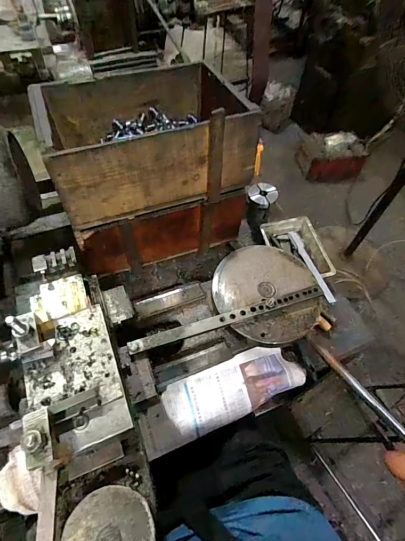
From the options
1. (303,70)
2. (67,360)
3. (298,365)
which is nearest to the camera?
(67,360)

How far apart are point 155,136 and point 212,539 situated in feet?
1.999

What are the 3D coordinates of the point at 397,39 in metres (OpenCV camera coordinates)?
(1.018, -1.204, 1.633)

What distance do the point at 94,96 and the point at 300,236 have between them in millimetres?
549

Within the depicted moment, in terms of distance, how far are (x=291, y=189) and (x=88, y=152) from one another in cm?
185.6

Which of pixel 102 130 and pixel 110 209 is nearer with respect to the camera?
pixel 110 209

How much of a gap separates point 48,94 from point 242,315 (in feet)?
1.760

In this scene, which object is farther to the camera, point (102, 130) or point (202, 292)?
point (102, 130)

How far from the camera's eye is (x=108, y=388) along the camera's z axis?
39.4cm

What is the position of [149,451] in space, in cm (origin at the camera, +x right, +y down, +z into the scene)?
(-9.0, 30.5, 52.9)

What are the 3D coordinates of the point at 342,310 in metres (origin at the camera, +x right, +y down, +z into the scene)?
(0.686, 0.194, 1.530)

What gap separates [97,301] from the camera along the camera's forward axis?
1.726 ft

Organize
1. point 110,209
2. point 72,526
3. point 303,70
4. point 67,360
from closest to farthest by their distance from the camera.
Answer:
point 72,526 < point 67,360 < point 110,209 < point 303,70

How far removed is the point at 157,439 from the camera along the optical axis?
53.3cm

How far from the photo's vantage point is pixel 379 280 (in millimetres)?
1590

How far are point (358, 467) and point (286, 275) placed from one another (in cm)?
96.5

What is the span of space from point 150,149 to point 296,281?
332 mm

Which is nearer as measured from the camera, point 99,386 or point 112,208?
point 99,386

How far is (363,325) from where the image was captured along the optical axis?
4.714ft

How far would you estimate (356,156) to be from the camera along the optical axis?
201.7cm

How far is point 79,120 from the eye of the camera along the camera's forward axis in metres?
0.630

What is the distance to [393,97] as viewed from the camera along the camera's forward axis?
6.009 feet

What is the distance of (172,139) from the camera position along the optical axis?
0.495m
